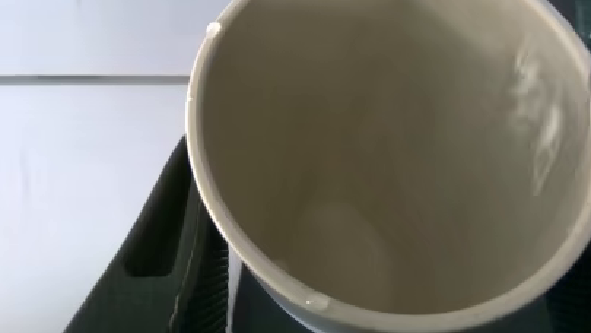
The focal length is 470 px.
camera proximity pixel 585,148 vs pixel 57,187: pixel 585,148
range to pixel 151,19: 39.4 cm
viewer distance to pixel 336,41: 11.1 cm
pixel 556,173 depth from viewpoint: 8.7 cm
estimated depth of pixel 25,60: 37.1 cm
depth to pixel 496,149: 10.8 cm
